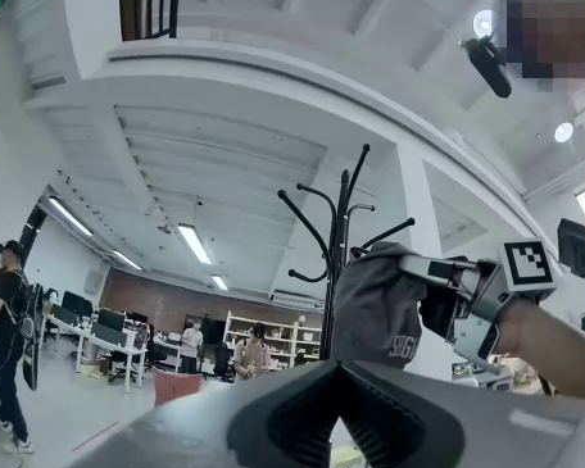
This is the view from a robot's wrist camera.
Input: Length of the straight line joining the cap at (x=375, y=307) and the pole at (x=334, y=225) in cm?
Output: 37 centimetres
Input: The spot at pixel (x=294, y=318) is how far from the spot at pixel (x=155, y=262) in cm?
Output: 364 centimetres
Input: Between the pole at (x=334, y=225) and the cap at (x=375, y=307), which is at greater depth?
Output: the pole
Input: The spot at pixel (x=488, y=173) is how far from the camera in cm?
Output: 123 centimetres
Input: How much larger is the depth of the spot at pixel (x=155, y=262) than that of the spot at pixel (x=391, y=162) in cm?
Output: 334 centimetres
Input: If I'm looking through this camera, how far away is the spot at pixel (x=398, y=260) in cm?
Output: 24 centimetres
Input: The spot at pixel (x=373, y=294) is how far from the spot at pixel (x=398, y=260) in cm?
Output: 7 centimetres
